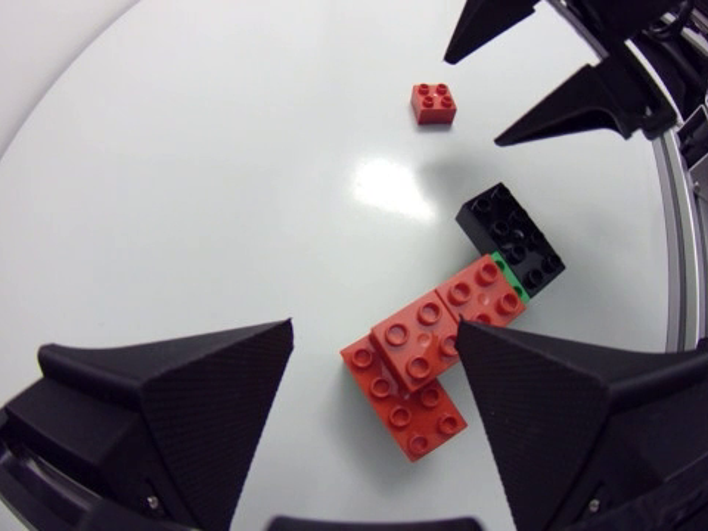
Please verify whether the lens is less than 79 mm from the black brick near (515, 235).
No.
The point at (387, 514) or the red bricks near (418, 362), which one's closer?
red bricks near (418, 362)
distance camera the point at (226, 434)
I need it in mm. Just the number.
75
From the camera, how far is the point at (216, 292) in mm? Just the number.
216
i need the depth for the point at (393, 356)
I need it in mm. Just the number.
144
